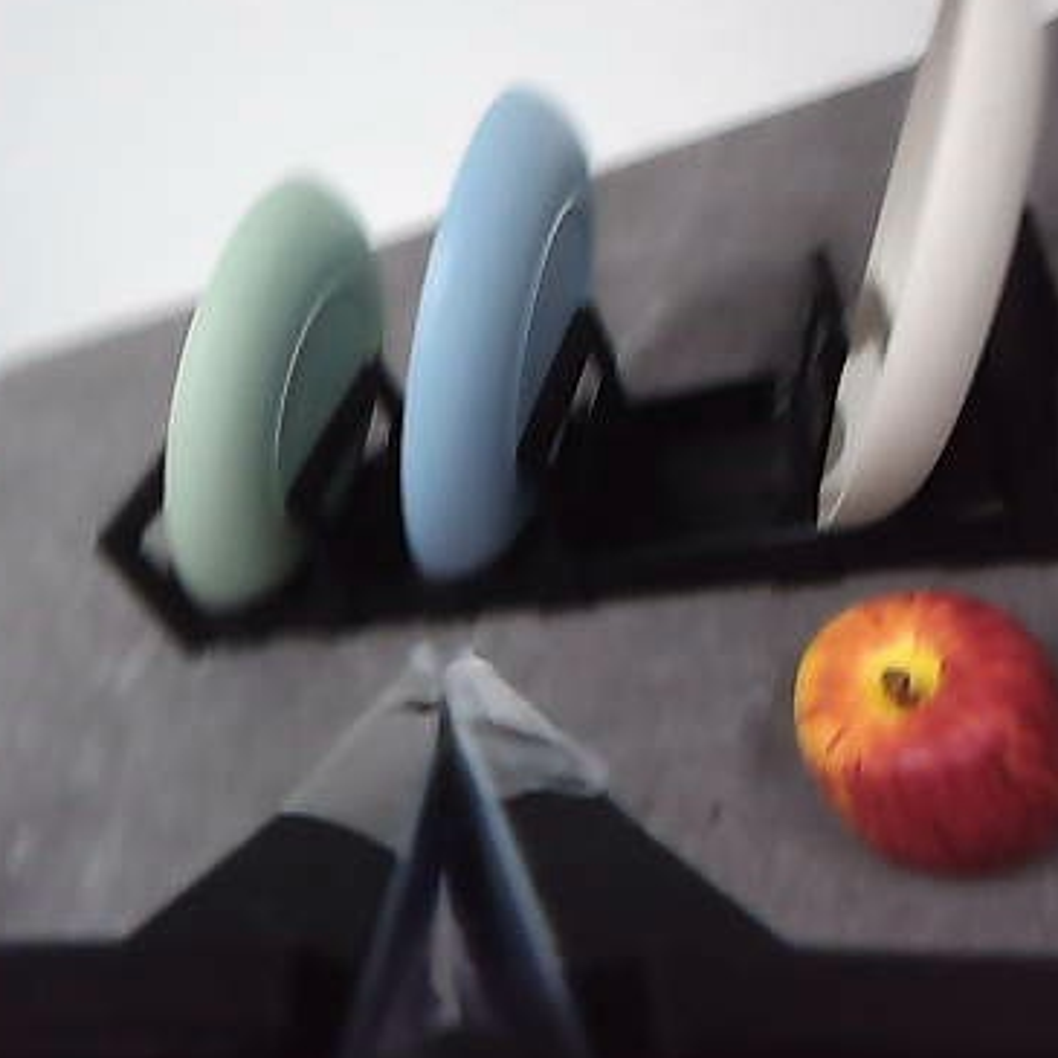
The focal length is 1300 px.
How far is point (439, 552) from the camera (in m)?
0.481
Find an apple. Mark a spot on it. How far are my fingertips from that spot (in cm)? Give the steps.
Where the fingertips would meet: at (445, 694), depth ≈ 13.4 cm
Apple: at (934, 714), depth ≈ 32.9 cm
Ahead = object depth - fingertip depth = 32.9 - 13.4 = 19.5 cm
Right of the fingertips ≈ 12.3 cm
Down from the fingertips ≈ 4.3 cm
Straight-line distance = √(ahead² + right² + down²) = √(19.5² + 12.3² + 4.3²) = 23.5 cm
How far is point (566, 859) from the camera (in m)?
0.091
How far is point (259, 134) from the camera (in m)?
0.913
